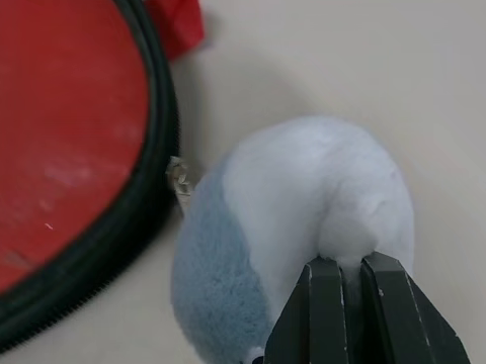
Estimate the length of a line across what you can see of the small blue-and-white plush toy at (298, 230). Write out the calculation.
True size ≈ 7.0 cm
Endpoints: (181, 329), (389, 154)
Size in the image = √((389 - 181)² + (329 - 154)²) = 272 px
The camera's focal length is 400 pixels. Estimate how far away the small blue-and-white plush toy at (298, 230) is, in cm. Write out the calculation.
Depth = focal length × true size / size in the image = 400 × 7.0 / 272 = 10.3 cm
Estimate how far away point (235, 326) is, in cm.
9.5
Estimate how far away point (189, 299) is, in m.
0.097
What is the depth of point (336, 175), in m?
0.099
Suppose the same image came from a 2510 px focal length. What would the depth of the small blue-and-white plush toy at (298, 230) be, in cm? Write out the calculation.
Depth = focal length × true size / size in the image = 2510 × 7.0 / 272 = 64.6 cm
